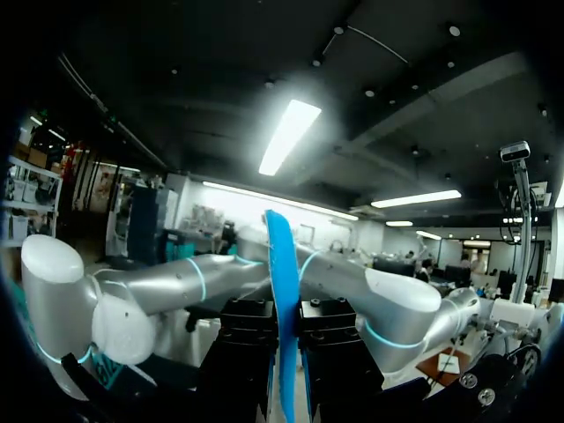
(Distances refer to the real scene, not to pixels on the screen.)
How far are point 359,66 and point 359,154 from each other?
5.721 ft

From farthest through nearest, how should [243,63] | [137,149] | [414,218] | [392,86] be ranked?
[414,218], [137,149], [243,63], [392,86]

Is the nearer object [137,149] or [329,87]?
[329,87]

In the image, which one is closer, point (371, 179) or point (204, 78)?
point (204, 78)

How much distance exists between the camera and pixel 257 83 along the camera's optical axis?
2.04 metres

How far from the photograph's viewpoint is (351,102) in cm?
203.9

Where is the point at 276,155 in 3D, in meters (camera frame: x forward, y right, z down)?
(2.562, -0.159, -0.877)

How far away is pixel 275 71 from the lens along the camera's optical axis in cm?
179.9

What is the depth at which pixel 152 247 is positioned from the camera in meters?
1.40

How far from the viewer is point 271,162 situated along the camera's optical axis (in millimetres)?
2852

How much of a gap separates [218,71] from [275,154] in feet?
4.98

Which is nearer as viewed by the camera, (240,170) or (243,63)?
(243,63)

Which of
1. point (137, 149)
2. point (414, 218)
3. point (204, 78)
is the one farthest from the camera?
point (414, 218)

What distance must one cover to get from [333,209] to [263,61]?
4722mm

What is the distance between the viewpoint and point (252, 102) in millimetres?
2451

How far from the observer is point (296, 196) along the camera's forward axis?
18.320 feet

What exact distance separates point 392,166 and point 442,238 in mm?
4488

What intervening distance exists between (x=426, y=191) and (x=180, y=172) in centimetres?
685.7

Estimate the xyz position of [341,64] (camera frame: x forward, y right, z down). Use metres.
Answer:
(1.476, 0.594, -1.674)

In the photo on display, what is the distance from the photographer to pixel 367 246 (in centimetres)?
583.9

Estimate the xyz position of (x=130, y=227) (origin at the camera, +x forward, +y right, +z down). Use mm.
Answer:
(1281, -1460, 101)

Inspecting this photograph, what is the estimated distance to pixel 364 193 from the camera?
5.05 metres

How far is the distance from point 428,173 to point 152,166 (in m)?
7.42
